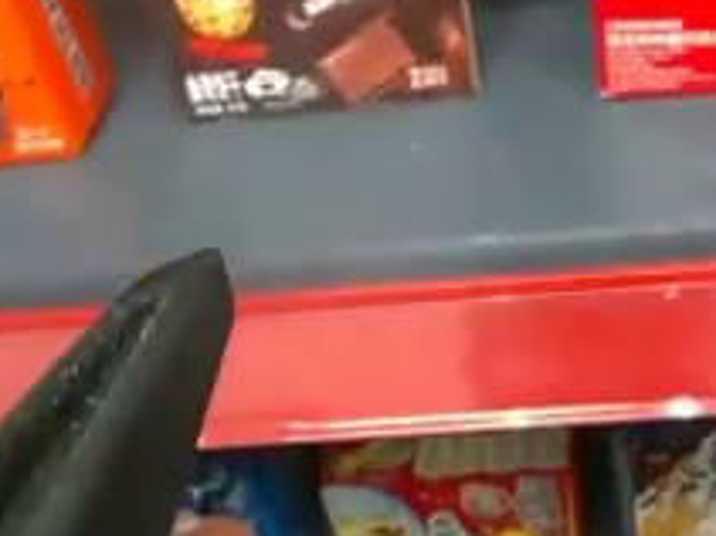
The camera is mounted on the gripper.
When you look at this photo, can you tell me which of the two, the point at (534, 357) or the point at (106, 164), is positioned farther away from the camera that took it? The point at (106, 164)
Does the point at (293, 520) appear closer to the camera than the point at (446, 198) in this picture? No
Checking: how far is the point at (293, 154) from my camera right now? 0.319 m
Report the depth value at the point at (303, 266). 0.282 m
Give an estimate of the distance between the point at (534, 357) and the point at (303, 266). 0.062 m
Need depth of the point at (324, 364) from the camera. 0.275 m
